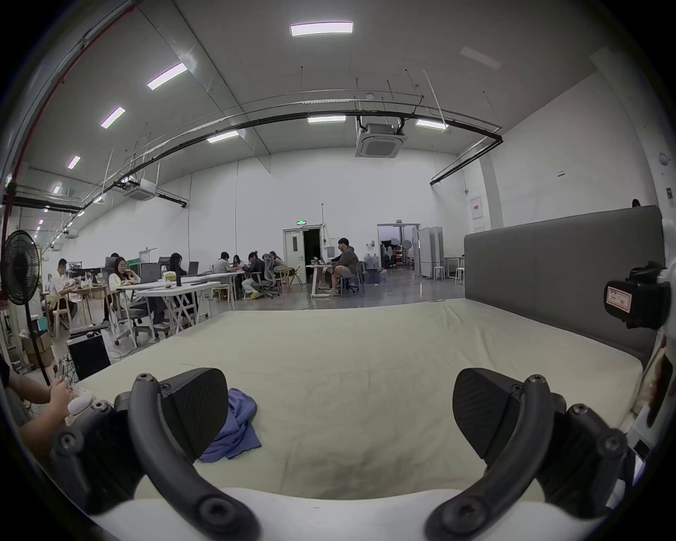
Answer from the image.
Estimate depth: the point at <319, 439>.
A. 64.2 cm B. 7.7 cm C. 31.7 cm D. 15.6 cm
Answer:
C
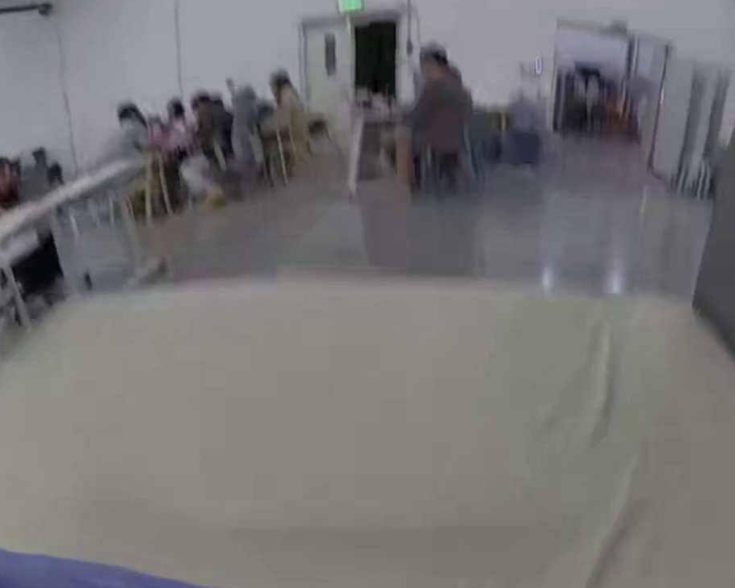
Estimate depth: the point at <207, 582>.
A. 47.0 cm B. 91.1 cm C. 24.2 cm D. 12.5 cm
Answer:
A
